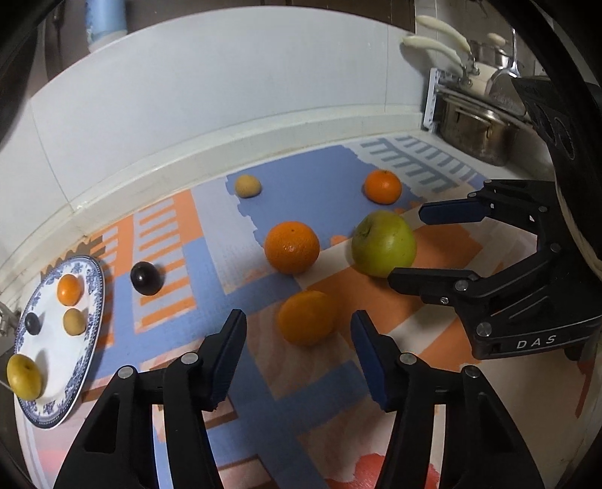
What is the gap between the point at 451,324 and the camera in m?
0.139

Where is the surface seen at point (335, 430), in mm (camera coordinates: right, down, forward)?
(21, 99, 102)

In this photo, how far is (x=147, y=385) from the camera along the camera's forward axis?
0.061m

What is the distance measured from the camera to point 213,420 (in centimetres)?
10.7

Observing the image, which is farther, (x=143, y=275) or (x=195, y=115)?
(x=195, y=115)

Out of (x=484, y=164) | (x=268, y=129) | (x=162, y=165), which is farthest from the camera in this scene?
(x=484, y=164)

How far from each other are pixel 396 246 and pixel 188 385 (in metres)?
0.139

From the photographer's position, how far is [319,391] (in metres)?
0.120

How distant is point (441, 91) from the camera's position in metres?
0.336

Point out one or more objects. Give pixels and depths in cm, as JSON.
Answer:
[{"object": "small orange", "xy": [306, 317], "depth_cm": 12.7}, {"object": "bench", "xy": [376, 413], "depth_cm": 10.6}]

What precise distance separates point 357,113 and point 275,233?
0.337 meters

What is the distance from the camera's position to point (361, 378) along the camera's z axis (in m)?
0.123

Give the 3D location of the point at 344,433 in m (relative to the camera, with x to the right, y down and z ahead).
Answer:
(0.026, 0.101, 0.100)

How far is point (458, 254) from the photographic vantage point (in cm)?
18.3

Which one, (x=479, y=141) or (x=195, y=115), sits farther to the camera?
(x=479, y=141)

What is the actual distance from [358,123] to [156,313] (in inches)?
16.60

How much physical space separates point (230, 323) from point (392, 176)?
0.211 m

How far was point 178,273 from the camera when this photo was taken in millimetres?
187
